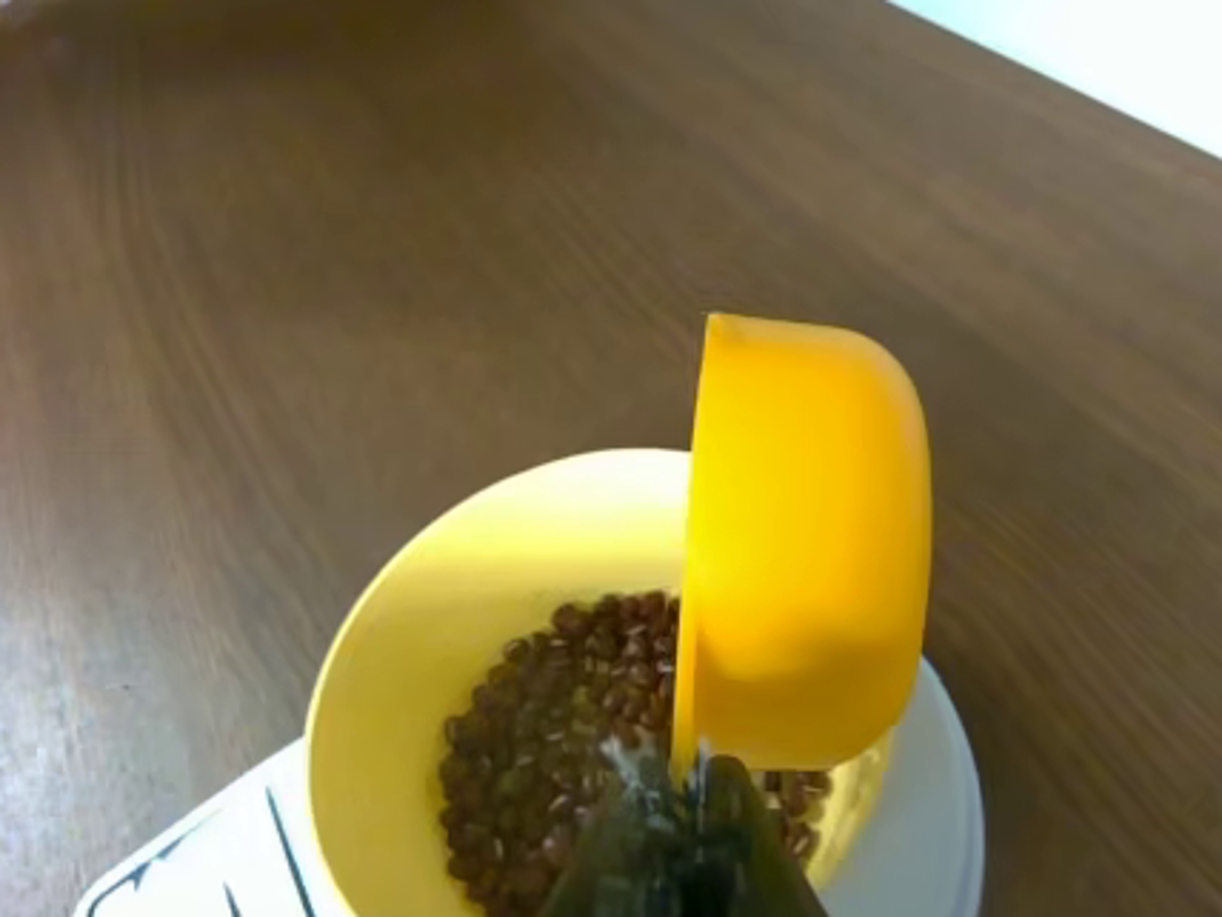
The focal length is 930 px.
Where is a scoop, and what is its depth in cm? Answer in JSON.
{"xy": [809, 532], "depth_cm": 11.1}
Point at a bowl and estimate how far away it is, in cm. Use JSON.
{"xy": [409, 661], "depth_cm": 21.8}
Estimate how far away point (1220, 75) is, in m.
0.37
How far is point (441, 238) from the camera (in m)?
0.44
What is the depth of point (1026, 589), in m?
0.28
